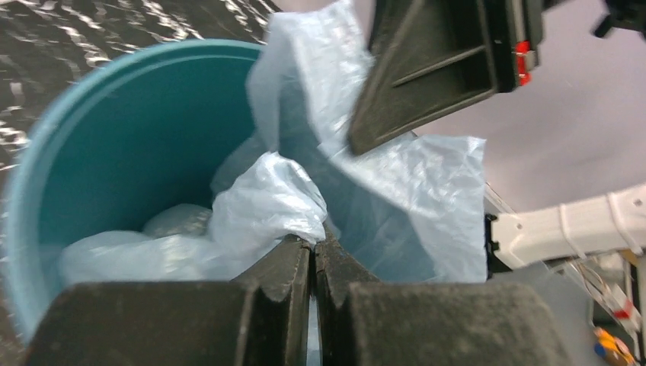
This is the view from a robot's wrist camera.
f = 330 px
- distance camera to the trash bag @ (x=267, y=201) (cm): 12.1
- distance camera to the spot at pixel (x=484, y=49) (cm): 15.6
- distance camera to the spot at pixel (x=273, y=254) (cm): 9.8
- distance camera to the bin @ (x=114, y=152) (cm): 21.5
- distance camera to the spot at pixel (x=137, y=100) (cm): 20.7
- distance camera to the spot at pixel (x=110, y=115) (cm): 19.3
